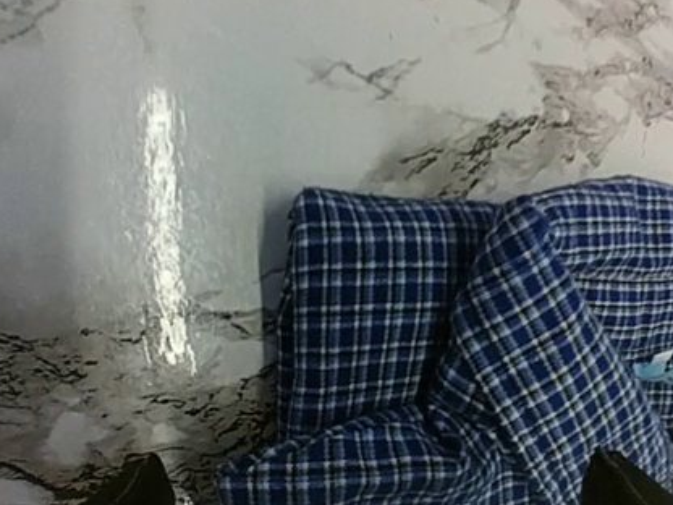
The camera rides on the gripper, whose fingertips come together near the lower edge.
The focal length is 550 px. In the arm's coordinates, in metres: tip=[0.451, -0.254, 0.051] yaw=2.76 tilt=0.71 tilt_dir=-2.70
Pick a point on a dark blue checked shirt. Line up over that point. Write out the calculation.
Dark blue checked shirt: at (461, 339)
Spot straight below the gripper: (342, 466)
Error right in the picture ≈ 0.029 m
Error up in the picture ≈ 0.026 m
Picture right, in the arm's axes = (cos(yaw), sin(yaw)) = (cos(2.76), sin(2.76)) = (-0.928, 0.372)
Picture up, in the arm's axes = (-sin(yaw), cos(yaw)) = (-0.372, -0.928)
Move = error right * picture right + error up * picture up = 0.029 * (-0.928, 0.372) + 0.026 * (-0.372, -0.928) = (-0.037, -0.013) m
Goal = tip + move = (0.451, -0.254) + (-0.037, -0.013) = (0.414, -0.267) m
Length of the move = sqrt((-0.037)^2 + (-0.013)^2) = 0.039 m
Lined up before moving (within 0.02 m)? 0.039 >= 0.02, so no
